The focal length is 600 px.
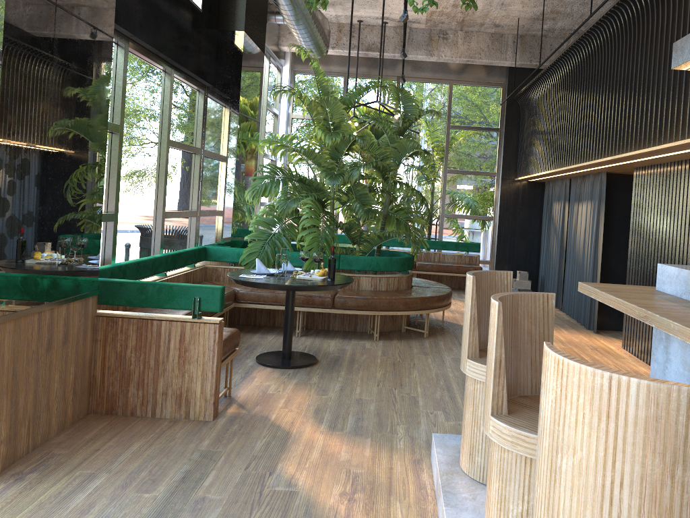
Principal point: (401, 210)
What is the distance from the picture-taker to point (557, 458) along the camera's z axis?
134cm

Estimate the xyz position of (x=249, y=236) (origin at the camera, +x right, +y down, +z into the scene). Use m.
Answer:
(-1.66, 0.28, 6.51)

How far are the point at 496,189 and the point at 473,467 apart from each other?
836 cm

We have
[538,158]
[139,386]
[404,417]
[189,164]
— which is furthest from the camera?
[538,158]

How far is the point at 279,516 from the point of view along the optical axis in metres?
2.69

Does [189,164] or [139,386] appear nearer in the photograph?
[139,386]

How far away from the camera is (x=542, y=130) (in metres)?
9.06

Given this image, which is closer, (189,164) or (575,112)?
(189,164)

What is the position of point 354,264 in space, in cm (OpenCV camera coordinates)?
(-53, 59, 665)

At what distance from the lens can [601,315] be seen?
7.72 meters

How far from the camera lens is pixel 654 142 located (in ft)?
16.5

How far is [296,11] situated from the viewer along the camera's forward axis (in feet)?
22.0

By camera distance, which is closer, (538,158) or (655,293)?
(655,293)

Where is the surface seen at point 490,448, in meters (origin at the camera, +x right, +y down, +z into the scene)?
(0.33, 0.87, 2.20)

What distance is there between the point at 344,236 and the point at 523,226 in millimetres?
3229

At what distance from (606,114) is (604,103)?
6.6 inches

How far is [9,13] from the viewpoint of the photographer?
9.11 ft

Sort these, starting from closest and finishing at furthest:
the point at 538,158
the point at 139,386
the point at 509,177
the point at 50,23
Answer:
the point at 50,23, the point at 139,386, the point at 538,158, the point at 509,177

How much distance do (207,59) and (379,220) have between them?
9.67 ft

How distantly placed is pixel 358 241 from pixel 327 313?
1.03m

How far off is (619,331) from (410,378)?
12.7 ft

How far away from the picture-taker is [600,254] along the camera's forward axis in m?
7.48

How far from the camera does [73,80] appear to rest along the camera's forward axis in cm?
335
